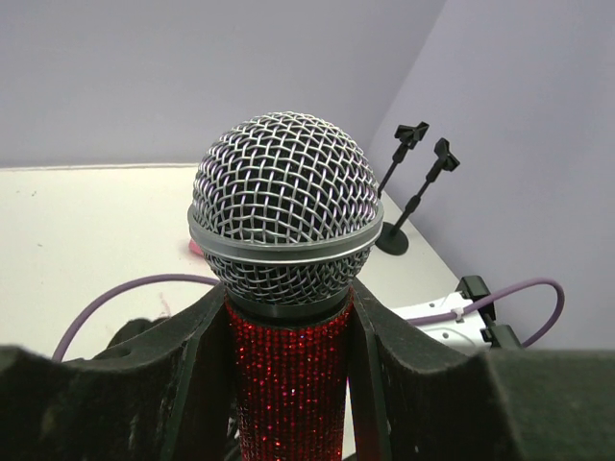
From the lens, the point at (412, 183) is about 111.7 cm away.
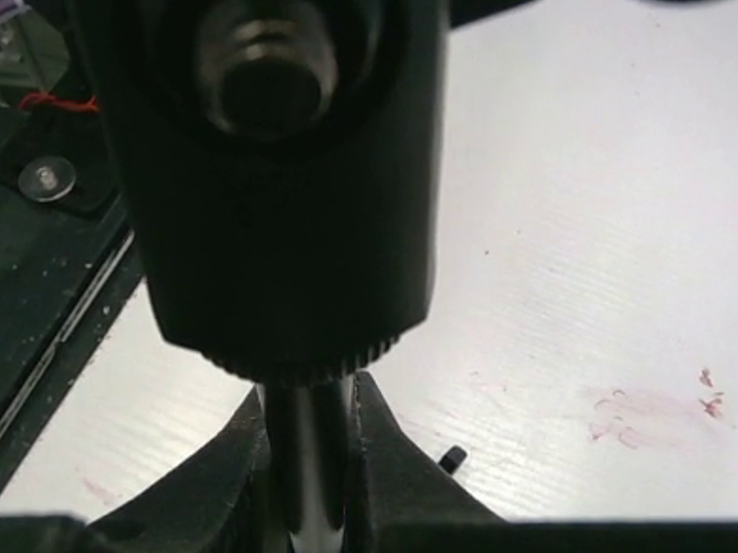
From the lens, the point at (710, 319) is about 38.2 cm away.
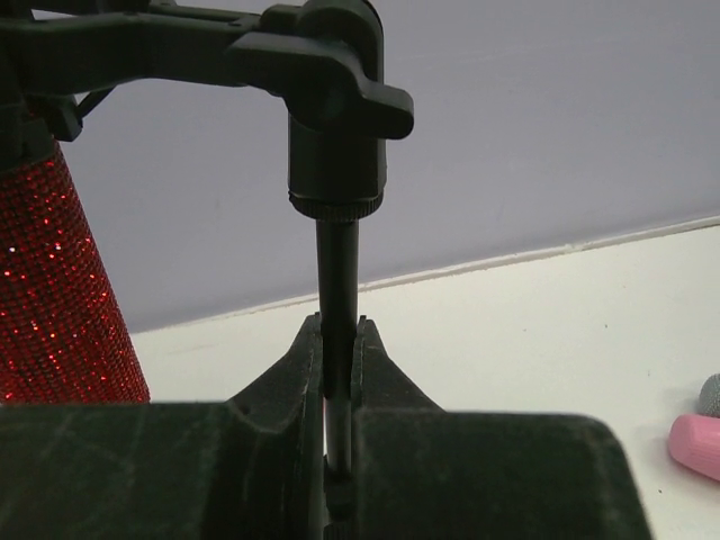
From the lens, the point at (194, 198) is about 40.2 cm away.
